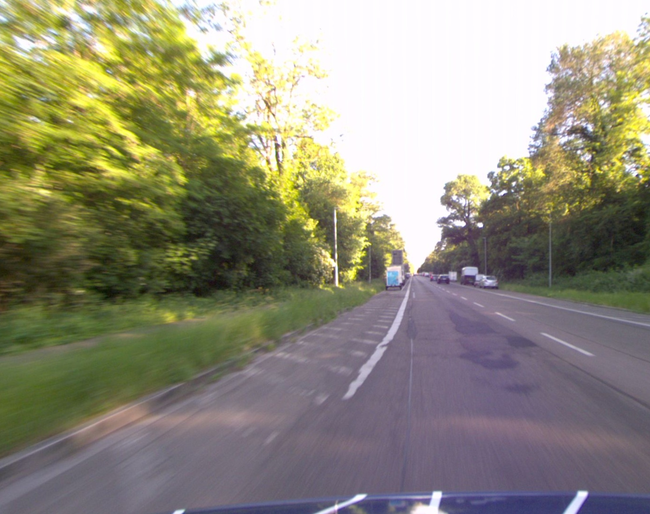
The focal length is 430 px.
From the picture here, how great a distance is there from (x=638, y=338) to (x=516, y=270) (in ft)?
185

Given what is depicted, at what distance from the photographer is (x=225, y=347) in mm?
8923

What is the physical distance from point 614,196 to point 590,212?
3165 mm

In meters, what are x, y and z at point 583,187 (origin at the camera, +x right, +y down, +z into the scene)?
(23.77, -6.55, 35.30)

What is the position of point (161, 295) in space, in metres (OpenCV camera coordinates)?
(-5.13, 1.32, 16.34)

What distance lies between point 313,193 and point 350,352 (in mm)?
45967

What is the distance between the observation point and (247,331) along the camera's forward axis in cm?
963

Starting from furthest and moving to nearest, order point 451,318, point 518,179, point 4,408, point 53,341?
point 518,179
point 451,318
point 53,341
point 4,408

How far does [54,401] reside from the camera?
5.18 m

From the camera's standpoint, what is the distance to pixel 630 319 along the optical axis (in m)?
12.2

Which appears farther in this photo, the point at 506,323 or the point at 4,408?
the point at 506,323

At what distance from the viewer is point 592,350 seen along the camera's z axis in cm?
716

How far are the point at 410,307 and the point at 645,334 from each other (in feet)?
40.6

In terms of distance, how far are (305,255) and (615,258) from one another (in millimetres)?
26766

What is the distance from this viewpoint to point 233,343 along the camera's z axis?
899 centimetres

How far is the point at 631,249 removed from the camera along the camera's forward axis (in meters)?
31.7

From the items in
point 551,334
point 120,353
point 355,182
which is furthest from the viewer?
point 355,182

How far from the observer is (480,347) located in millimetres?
8473

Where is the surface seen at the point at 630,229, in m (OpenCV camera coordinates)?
(28.43, -2.79, 34.60)

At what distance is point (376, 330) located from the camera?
13084 mm

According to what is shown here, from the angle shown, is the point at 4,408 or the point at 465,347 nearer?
the point at 4,408

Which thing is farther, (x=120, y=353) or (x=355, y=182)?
(x=355, y=182)

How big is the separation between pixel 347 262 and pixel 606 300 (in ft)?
126
